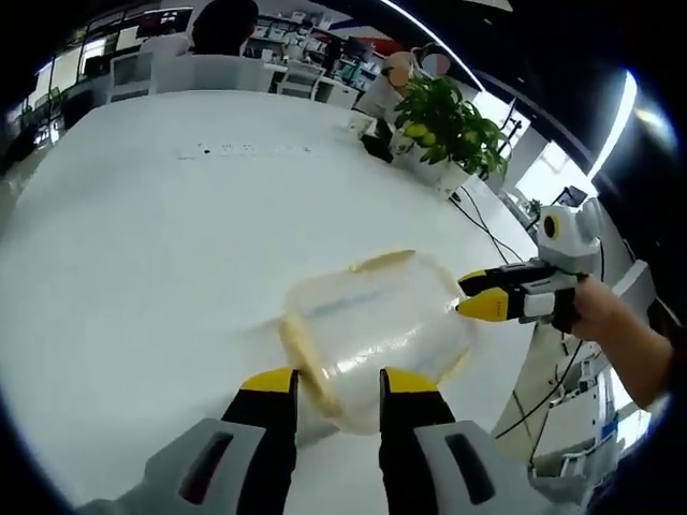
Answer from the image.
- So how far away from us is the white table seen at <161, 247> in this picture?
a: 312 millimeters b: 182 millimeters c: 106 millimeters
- b
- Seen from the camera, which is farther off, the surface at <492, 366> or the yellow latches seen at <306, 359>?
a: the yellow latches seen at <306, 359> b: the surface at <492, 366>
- b
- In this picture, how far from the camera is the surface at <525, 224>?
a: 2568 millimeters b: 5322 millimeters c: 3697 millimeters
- a
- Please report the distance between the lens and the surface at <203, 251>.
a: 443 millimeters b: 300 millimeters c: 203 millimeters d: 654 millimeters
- c
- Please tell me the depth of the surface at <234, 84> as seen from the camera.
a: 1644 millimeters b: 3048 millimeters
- a
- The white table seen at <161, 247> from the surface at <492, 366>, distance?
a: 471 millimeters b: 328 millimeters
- a
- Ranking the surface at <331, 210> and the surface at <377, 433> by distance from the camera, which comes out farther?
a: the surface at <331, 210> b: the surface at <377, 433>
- a
